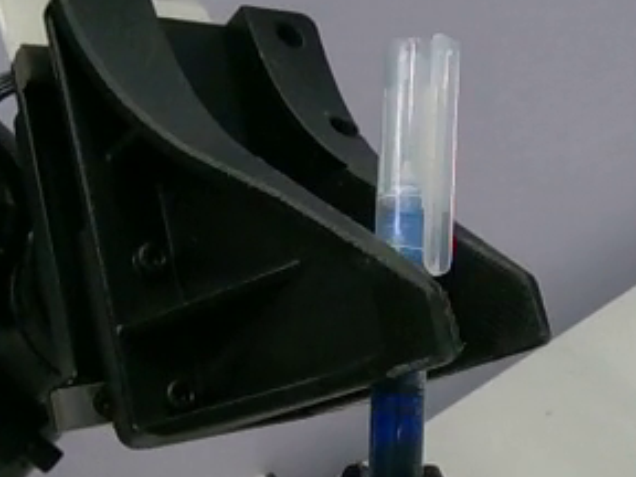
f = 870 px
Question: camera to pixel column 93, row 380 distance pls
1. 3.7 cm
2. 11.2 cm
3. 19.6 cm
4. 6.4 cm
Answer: 3

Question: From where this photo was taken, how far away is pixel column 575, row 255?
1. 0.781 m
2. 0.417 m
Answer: 1

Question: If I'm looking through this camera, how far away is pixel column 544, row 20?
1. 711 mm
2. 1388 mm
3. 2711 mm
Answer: 1

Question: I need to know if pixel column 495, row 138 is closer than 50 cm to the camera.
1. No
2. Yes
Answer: 1

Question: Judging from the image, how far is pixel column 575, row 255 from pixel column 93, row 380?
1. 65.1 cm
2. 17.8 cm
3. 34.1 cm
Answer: 1

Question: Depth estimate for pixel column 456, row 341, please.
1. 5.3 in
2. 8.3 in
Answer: 1

